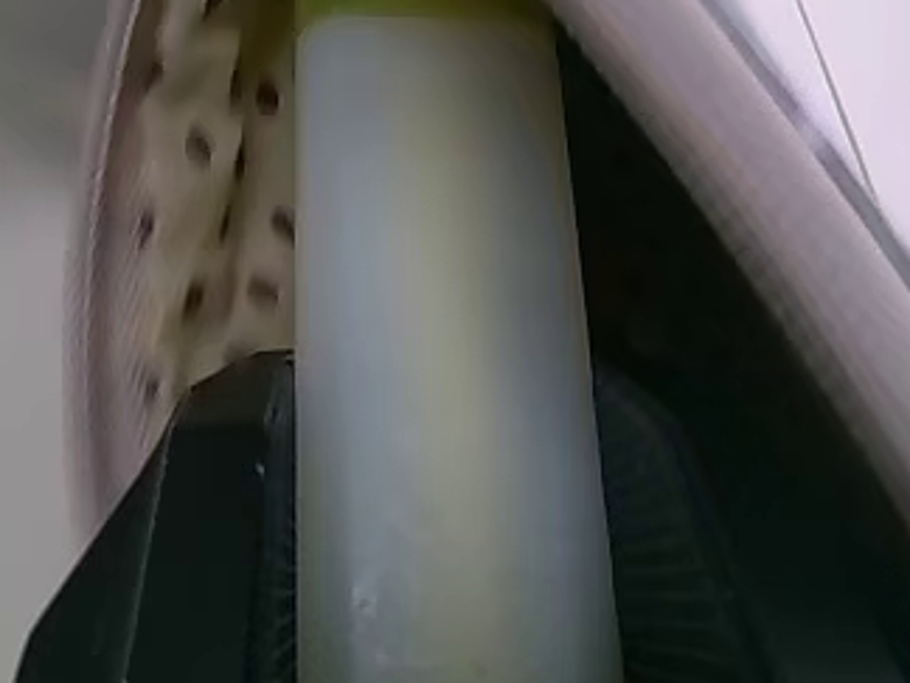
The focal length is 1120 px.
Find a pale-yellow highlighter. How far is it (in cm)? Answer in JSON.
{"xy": [439, 574], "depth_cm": 7.0}
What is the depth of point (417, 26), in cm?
8.5
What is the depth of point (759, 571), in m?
0.062
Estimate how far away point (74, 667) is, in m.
0.061
